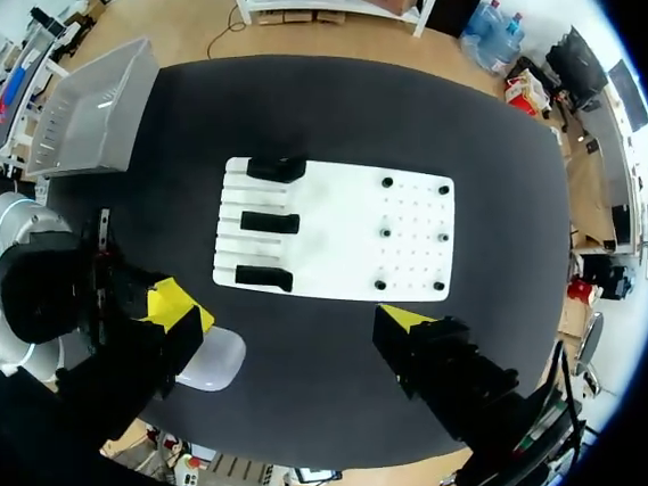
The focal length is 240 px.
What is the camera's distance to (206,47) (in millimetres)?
1022

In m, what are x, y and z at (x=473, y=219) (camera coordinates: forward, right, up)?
(0.291, 0.211, 0.029)

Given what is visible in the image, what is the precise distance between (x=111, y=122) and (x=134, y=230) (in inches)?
6.54

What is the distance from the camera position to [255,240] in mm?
273

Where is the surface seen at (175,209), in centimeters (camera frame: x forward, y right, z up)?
(27.6, -19.6, 4.2)

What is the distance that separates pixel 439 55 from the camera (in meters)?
1.077

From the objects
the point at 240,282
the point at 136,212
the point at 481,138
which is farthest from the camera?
the point at 481,138

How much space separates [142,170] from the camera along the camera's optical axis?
27.4cm

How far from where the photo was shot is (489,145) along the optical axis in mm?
294

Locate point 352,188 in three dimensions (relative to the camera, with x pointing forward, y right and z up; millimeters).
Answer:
(279, 34, 64)

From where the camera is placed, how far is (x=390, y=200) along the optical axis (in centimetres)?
28.0

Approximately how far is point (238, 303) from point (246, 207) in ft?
0.388

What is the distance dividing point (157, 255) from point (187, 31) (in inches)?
73.48

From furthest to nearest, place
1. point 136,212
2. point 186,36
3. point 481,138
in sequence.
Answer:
point 186,36
point 481,138
point 136,212

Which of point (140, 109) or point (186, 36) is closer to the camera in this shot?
point (140, 109)

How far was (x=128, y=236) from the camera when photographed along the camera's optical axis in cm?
27.1

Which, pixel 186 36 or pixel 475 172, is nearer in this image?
pixel 475 172

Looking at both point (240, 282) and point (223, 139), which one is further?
point (223, 139)

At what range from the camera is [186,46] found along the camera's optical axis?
1.013 metres

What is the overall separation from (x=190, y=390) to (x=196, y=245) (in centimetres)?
22.8

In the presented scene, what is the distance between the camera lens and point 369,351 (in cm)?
28.4

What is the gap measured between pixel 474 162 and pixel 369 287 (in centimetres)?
23.9

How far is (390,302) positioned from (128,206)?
395mm
